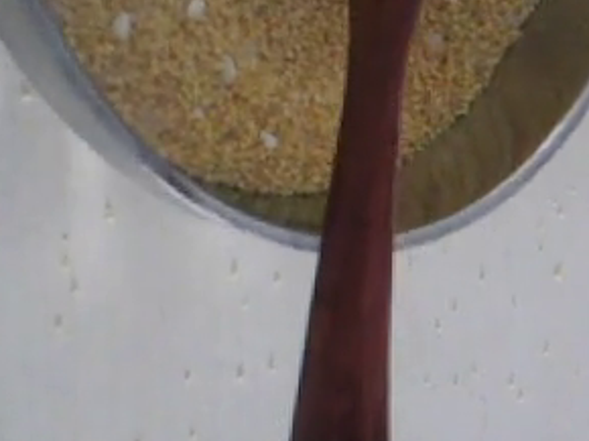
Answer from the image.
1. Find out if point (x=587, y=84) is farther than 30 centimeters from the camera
No
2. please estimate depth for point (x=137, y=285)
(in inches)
8.4
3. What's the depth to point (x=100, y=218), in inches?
8.1
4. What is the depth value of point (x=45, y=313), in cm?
20.2
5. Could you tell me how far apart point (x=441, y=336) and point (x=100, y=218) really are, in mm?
113
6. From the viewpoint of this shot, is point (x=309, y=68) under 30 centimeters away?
Yes
